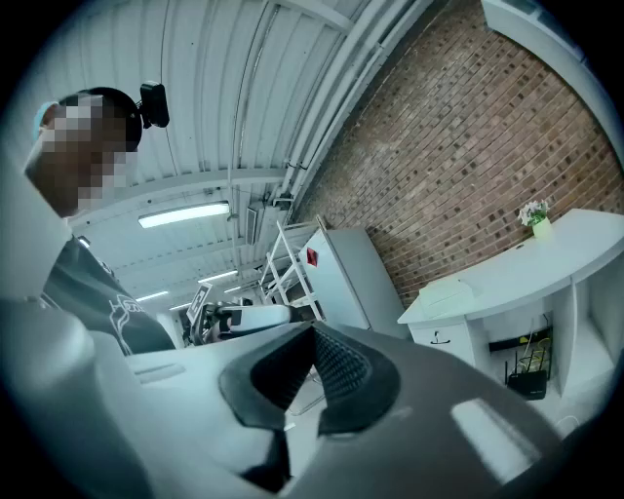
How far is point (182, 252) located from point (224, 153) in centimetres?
253.5

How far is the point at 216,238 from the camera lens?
298.6 centimetres

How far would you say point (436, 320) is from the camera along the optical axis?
0.571m

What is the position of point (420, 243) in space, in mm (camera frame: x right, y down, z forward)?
(924, -52, 1069)

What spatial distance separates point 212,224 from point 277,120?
2.184 meters

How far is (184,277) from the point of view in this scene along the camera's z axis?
11.759ft

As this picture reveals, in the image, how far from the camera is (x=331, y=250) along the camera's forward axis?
1.139 meters

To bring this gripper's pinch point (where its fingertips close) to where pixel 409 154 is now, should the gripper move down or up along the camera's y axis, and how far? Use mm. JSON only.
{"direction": "up", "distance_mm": 826}

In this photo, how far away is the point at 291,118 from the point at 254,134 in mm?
472

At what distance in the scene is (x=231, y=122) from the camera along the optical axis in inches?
45.68

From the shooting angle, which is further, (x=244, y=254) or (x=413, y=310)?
(x=244, y=254)

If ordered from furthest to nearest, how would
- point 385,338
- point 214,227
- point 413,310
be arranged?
1. point 214,227
2. point 413,310
3. point 385,338

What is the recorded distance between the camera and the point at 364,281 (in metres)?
1.153

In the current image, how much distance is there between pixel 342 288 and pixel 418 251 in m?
0.733

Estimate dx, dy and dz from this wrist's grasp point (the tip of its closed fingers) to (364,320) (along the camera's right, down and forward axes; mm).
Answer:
(401, 469, 883)

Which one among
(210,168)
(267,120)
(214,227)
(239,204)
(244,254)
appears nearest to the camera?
(267,120)

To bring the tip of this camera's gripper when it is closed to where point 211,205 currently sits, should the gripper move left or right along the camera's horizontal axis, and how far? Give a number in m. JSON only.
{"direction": "left", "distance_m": 1.229}

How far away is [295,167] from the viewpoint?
168.8cm

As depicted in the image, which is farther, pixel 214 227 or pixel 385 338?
pixel 214 227

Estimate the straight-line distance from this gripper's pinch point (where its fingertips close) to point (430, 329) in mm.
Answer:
899

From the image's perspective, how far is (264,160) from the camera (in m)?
1.830

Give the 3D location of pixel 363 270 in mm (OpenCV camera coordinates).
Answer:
(445, 179, 1200)

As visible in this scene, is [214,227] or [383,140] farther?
[214,227]

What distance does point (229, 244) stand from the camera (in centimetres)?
328.7

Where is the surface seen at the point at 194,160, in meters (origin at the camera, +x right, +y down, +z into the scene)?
(-1.391, -1.069, 1.333)

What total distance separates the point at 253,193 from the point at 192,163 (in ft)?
3.569

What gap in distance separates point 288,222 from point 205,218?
5.230 ft
